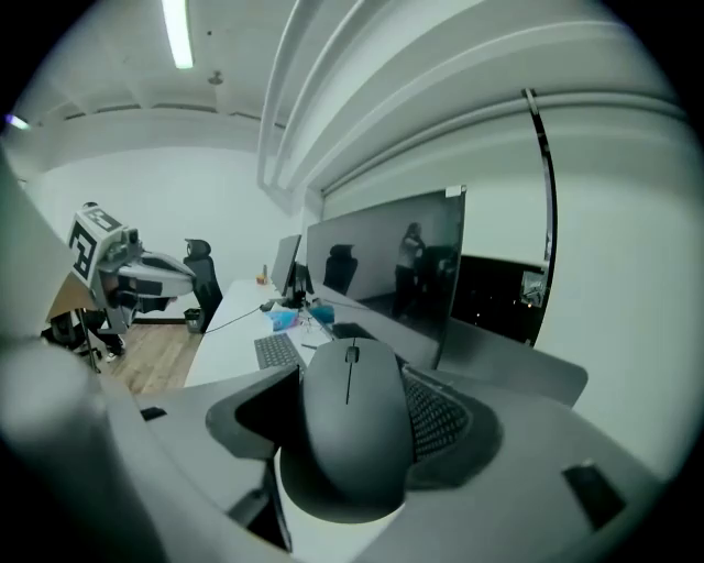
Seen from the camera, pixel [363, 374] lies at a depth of 8 cm.
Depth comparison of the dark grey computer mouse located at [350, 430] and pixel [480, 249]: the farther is pixel [480, 249].
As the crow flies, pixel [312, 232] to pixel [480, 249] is 62 cm.
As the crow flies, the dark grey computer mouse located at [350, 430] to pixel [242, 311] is 99 cm.
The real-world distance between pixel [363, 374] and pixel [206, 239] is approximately 246 cm.
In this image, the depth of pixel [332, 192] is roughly 149 cm.
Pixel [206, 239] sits 164 cm from the camera.
